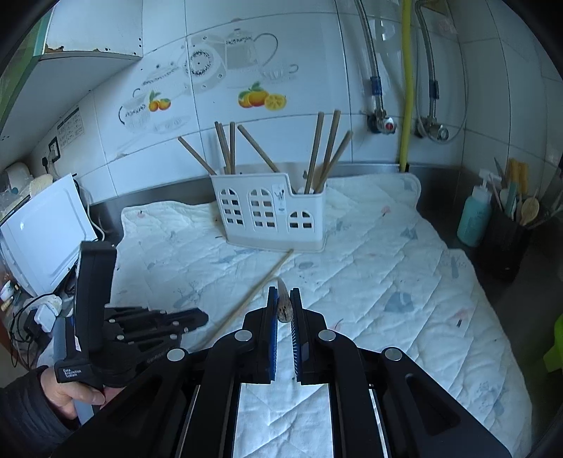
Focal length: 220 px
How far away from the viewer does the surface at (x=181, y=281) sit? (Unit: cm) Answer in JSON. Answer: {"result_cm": 34.1}
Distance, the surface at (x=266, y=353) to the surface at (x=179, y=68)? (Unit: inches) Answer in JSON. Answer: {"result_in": 21.2}
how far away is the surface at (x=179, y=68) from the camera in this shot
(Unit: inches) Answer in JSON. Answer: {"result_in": 12.9}
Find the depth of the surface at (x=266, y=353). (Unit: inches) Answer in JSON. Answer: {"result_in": 3.0}
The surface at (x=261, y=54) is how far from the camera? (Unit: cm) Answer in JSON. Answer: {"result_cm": 31.9}
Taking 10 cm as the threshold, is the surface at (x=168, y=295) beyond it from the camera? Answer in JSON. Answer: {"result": true}
